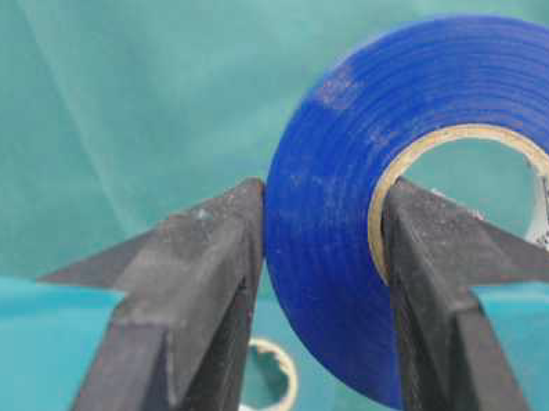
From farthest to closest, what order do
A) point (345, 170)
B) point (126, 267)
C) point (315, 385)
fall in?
point (315, 385) → point (345, 170) → point (126, 267)

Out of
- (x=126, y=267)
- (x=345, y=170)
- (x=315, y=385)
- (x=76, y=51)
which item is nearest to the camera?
(x=126, y=267)

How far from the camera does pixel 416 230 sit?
4.90 inches

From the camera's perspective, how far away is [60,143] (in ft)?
1.356

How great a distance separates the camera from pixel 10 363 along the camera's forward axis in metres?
0.081

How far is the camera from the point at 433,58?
144mm

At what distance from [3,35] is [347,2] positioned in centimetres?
16.2

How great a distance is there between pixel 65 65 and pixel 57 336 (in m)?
0.345

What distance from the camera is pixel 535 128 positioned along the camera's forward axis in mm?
146

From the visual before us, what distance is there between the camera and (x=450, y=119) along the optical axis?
0.147 m

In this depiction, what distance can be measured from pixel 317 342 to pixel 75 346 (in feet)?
0.258

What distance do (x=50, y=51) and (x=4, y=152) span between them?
52 mm

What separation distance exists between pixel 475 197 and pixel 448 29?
0.853 ft

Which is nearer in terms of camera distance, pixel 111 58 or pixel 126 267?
pixel 126 267

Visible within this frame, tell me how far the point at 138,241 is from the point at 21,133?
313 millimetres

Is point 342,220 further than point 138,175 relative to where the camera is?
No

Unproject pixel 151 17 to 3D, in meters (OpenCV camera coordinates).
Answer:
(-0.057, -0.088, 0.409)

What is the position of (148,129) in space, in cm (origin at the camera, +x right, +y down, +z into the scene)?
(-5.8, -3.5, 40.9)

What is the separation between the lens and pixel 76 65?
412 millimetres

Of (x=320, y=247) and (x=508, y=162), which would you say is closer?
(x=320, y=247)

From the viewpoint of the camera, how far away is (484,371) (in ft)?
0.269

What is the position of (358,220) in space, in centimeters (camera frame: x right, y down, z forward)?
(1.5, 0.3, 15.3)

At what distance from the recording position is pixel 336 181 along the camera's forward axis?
5.95 inches
